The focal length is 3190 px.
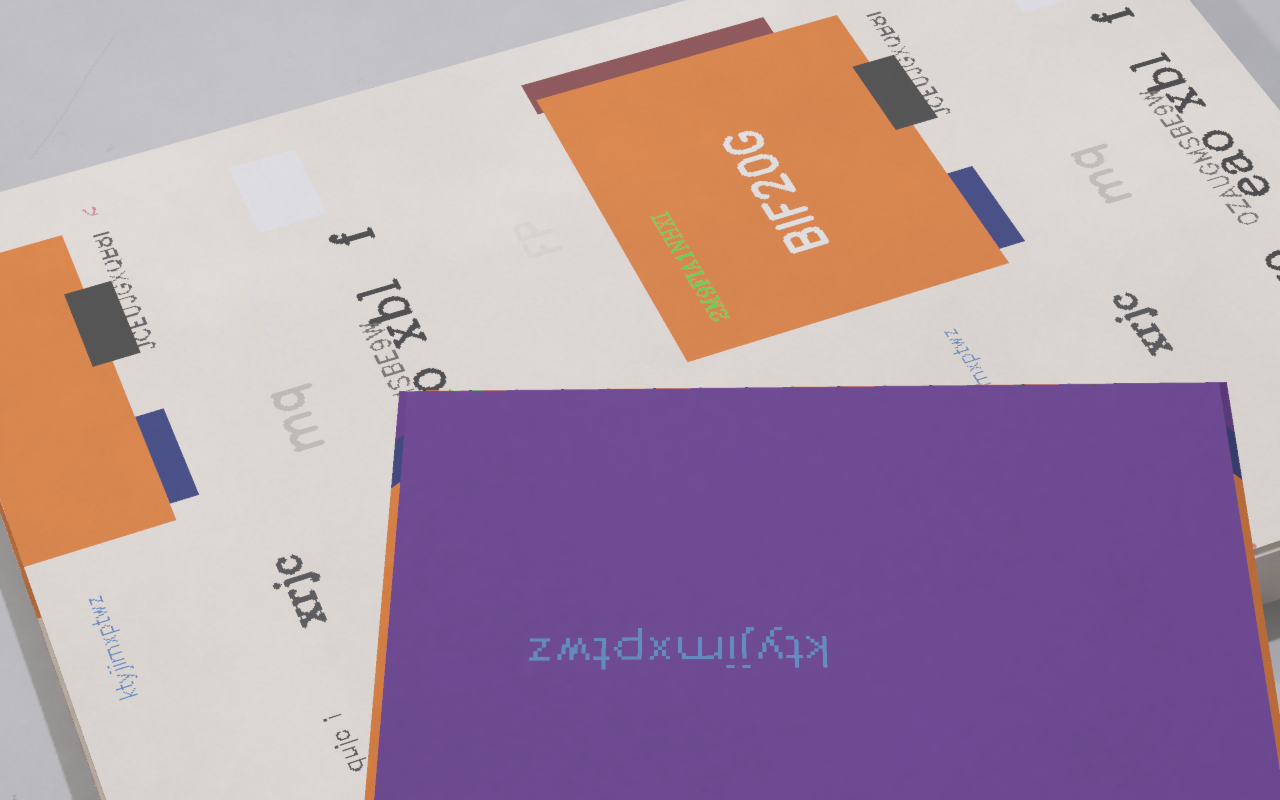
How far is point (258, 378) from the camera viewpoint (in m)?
0.512

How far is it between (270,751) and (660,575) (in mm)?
229

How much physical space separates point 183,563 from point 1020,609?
0.266 metres

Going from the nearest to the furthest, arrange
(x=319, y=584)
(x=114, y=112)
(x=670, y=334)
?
(x=319, y=584)
(x=670, y=334)
(x=114, y=112)

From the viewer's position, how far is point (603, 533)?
245mm

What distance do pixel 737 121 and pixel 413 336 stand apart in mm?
74

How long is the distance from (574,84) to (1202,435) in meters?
0.319

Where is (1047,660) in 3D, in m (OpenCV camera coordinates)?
(0.030, 0.019, 0.235)

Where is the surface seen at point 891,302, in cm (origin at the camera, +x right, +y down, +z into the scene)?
(4.1, -1.6, 52.0)

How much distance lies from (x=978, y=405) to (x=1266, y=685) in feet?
0.112

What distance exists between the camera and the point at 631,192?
540 mm

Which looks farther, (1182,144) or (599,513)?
(1182,144)

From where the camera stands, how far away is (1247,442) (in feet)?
1.631

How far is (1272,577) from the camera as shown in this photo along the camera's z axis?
488 mm

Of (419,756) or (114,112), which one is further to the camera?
(114,112)

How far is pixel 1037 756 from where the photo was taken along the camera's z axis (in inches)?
9.03

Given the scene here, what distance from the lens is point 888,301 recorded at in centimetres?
52.1

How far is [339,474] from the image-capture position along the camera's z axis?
0.498 m

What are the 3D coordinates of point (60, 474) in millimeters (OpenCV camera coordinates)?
(-91, 12, 499)

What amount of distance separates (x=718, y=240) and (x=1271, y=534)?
0.106m

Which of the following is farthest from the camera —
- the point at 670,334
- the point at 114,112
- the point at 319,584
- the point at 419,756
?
the point at 114,112

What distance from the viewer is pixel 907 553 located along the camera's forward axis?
0.243m

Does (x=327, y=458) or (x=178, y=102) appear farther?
(x=178, y=102)
